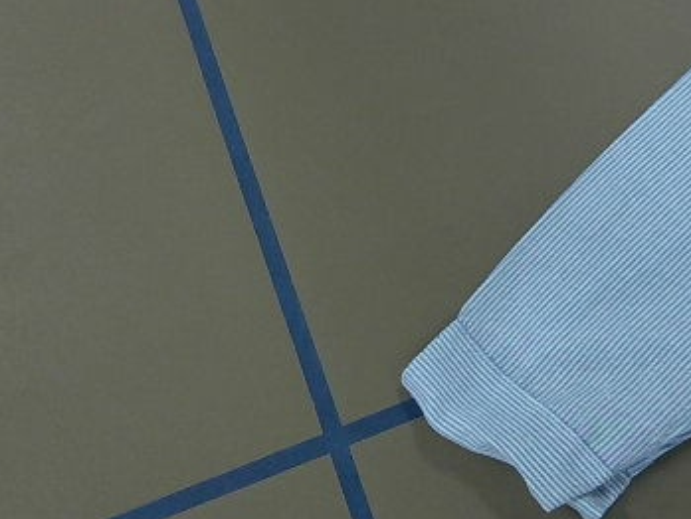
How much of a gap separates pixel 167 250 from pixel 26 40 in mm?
156

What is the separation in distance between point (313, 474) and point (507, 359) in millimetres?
111

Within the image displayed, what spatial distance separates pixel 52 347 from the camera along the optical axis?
505 mm

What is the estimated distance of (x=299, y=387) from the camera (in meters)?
0.476

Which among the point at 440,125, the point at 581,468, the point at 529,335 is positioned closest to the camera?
the point at 581,468

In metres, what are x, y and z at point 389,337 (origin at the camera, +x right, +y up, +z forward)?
(0.022, -0.040, 0.472)

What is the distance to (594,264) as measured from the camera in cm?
45.9

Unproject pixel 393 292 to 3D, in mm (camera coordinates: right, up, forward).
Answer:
(25, -17, 477)

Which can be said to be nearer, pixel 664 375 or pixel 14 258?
pixel 664 375

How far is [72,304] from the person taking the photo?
0.508 meters

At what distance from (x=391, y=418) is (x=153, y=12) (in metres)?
0.267

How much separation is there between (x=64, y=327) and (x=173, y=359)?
0.063m

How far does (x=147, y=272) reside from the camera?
19.84 inches

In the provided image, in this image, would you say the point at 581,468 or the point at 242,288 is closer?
the point at 581,468

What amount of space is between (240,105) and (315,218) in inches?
3.11

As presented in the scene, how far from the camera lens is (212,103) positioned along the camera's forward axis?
517 millimetres

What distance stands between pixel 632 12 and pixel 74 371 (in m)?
0.352

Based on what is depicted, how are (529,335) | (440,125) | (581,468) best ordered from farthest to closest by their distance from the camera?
1. (440,125)
2. (529,335)
3. (581,468)

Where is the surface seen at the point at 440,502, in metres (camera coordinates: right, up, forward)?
(0.046, -0.118, 0.451)

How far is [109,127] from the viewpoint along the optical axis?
0.526 metres

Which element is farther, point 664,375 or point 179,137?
point 179,137

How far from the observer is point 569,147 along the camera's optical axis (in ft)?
1.556

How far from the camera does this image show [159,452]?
48.2cm
